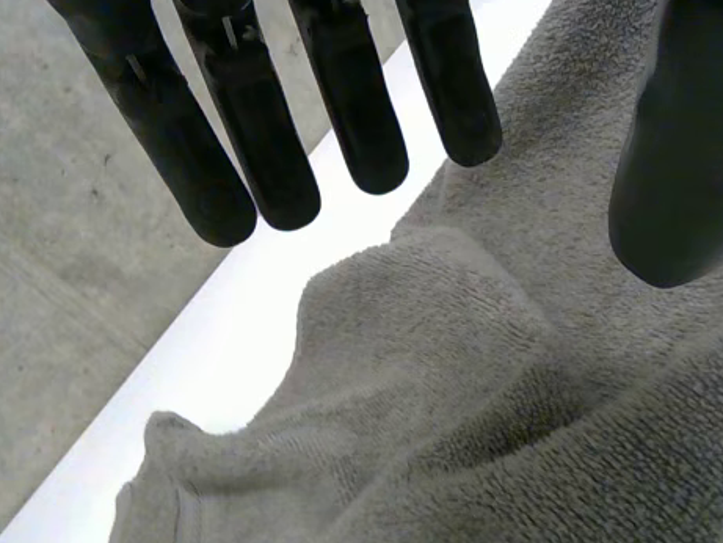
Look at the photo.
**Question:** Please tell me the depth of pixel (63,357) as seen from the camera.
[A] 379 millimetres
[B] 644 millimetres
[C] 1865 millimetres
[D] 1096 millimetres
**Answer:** [B] 644 millimetres

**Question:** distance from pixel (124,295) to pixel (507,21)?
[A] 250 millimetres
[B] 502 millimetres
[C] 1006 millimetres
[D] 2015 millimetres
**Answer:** [B] 502 millimetres

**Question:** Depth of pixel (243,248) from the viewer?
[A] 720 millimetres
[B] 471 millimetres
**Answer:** [A] 720 millimetres

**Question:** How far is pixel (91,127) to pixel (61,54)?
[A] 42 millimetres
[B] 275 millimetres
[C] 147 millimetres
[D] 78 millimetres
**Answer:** [D] 78 millimetres

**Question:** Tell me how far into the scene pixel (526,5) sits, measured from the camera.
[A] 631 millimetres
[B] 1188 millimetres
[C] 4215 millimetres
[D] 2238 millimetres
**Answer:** [A] 631 millimetres

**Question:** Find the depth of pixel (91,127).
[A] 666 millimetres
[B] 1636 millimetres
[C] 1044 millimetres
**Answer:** [A] 666 millimetres

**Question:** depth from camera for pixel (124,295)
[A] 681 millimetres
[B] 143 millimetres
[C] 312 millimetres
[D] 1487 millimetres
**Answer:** [A] 681 millimetres

